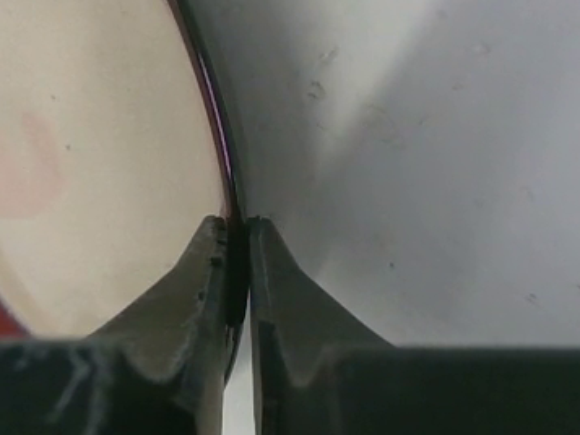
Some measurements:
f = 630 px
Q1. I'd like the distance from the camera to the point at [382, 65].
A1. 0.145 meters

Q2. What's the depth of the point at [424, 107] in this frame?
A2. 0.144 meters

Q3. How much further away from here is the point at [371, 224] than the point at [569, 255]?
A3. 0.023 meters

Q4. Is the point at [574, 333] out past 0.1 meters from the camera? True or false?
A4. true

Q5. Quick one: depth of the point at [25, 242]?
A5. 0.234 meters

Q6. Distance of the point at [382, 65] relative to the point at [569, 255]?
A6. 0.058 meters

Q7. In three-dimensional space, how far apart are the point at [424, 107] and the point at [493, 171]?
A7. 0.020 meters

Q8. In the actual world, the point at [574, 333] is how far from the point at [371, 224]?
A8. 0.051 meters

